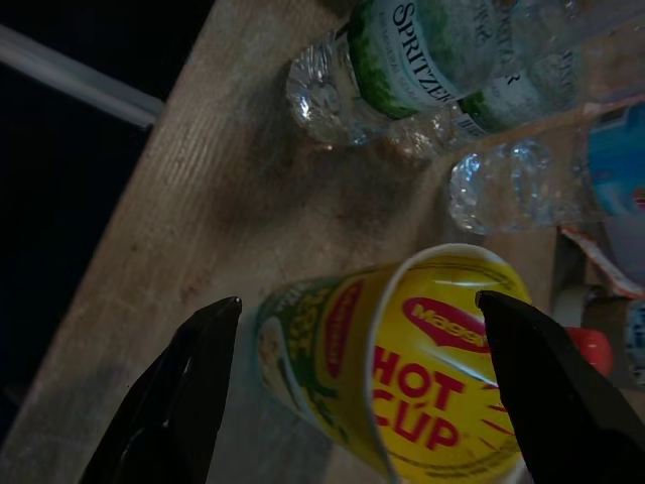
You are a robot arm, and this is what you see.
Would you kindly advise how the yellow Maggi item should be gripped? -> Please grip it gently around its sides so that it isn't crushed and its lid stays sealed.
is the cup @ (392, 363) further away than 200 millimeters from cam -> No.
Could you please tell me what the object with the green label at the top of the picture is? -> A clear plastic Spritzer bottle
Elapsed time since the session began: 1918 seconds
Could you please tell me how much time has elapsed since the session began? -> 1918 seconds
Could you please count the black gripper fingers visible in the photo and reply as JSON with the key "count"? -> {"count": 2}
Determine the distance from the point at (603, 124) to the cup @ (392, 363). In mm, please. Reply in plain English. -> They're about 189 millimeters apart.
